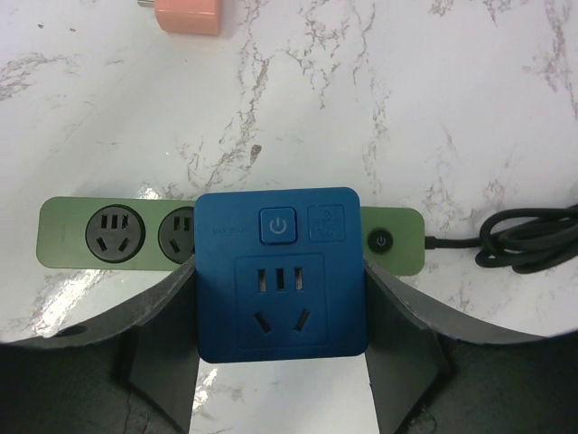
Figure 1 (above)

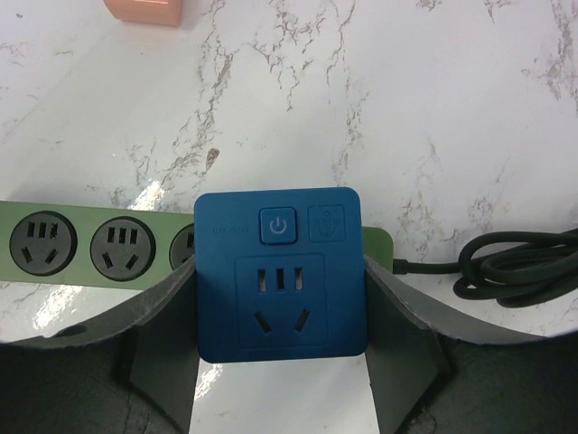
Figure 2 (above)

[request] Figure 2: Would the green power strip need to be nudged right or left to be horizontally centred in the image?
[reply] Right.
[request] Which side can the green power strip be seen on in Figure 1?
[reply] Left.
